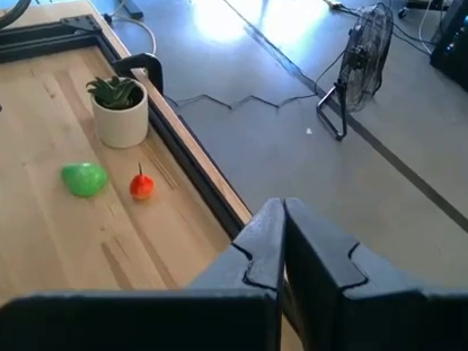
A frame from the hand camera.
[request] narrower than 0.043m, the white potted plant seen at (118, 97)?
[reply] No.
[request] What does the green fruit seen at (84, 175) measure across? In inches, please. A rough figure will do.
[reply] 2in wide.
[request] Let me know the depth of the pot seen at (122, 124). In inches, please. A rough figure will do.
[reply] Around 20in.
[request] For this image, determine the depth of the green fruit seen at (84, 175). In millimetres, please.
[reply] 472mm or so.
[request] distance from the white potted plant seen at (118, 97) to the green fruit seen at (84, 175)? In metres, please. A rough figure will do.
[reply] About 0.11m apart.
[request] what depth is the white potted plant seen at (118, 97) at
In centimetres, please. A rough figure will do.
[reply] It's roughly 50cm from the lens.
